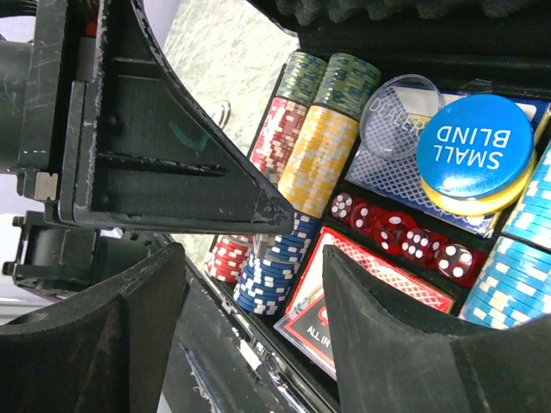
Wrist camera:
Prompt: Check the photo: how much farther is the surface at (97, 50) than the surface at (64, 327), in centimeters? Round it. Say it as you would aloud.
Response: six centimetres

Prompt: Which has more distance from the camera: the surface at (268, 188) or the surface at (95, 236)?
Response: the surface at (95, 236)

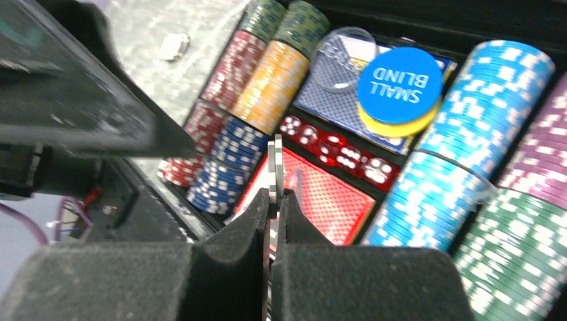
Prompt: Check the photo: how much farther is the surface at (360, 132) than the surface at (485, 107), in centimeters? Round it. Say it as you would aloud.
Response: five centimetres

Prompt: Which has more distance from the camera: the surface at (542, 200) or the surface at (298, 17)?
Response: the surface at (298, 17)

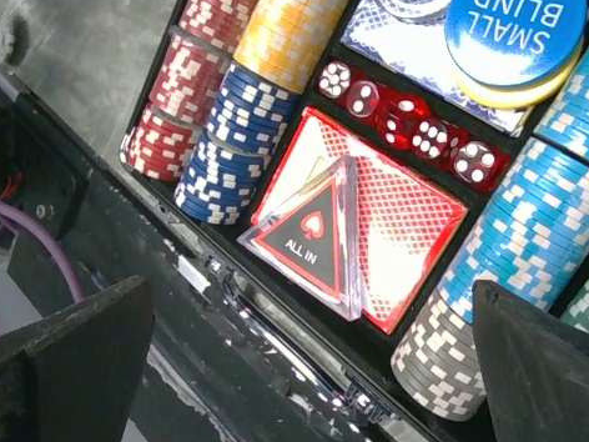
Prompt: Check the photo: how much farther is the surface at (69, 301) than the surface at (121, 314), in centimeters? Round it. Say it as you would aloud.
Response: twenty-seven centimetres

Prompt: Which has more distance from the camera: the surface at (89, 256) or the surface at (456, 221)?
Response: the surface at (89, 256)

